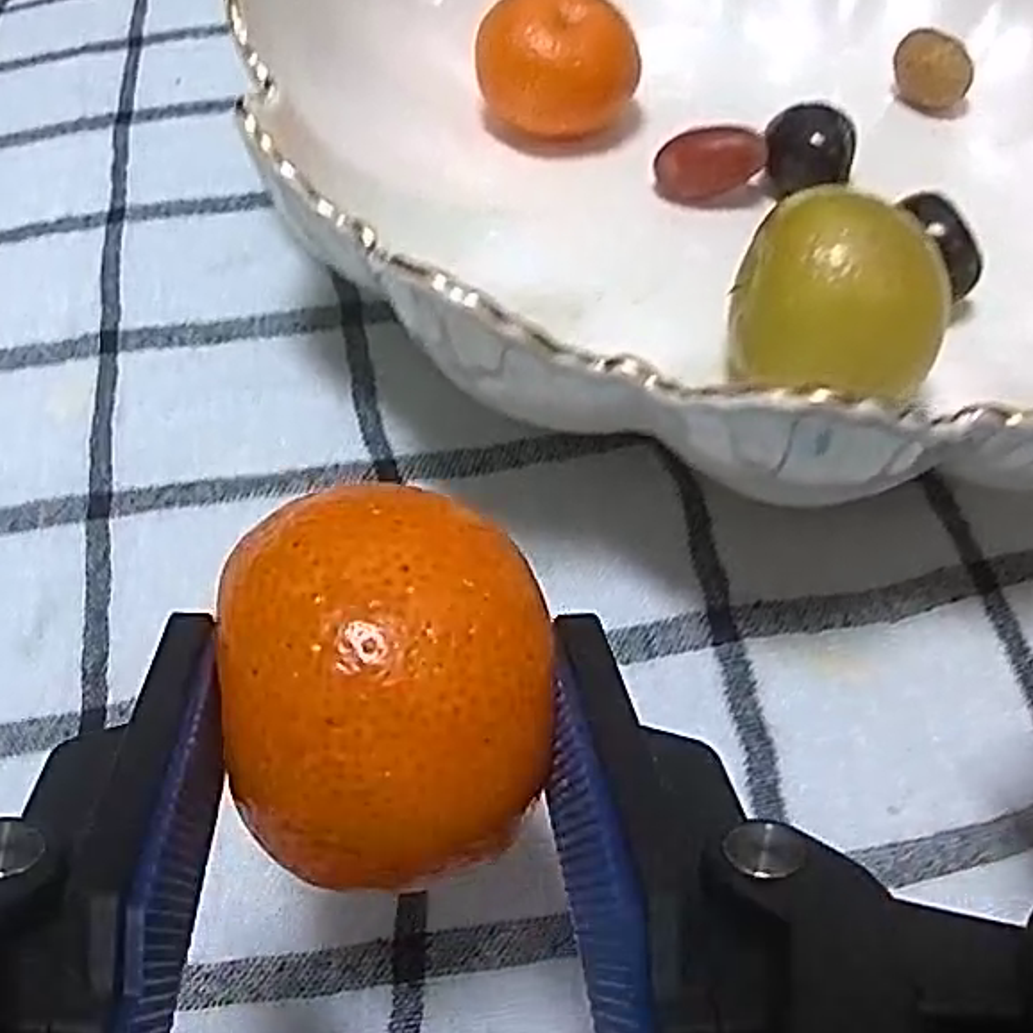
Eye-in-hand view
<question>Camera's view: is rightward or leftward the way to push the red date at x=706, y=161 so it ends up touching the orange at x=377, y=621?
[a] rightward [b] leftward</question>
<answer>b</answer>
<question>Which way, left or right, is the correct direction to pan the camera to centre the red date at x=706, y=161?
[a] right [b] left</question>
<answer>a</answer>
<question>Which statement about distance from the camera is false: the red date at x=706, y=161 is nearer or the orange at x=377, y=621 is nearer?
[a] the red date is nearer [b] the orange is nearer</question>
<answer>a</answer>
